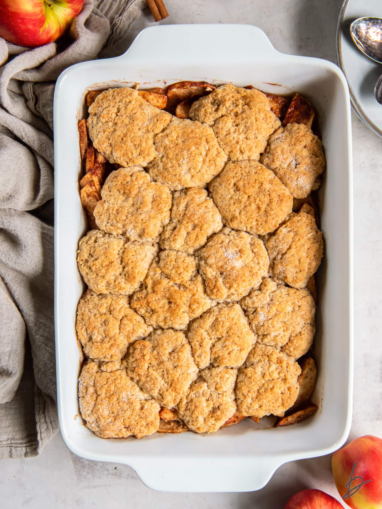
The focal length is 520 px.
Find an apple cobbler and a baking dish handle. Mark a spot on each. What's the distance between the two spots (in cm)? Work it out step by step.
Apple cobbler: pixel (199, 259), depth: about 42.6 cm
Baking dish handle: pixel (201, 42), depth: about 41.0 cm
Gap in the image plane: about 17.2 cm
Depth gap = 42.6 - 41.0 = 1.6 cm
Total distance = sqrt(gap in the image plane^2 + depth gap^2) = sqrt(17.2^2 + 1.6^2) = 17.3 cm
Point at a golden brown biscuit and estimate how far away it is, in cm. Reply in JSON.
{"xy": [237, 120], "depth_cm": 42.7}
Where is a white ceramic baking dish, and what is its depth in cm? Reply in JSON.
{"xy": [335, 284], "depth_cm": 41.8}
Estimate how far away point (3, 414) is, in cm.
49.9
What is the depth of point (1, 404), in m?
0.501
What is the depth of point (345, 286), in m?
0.406
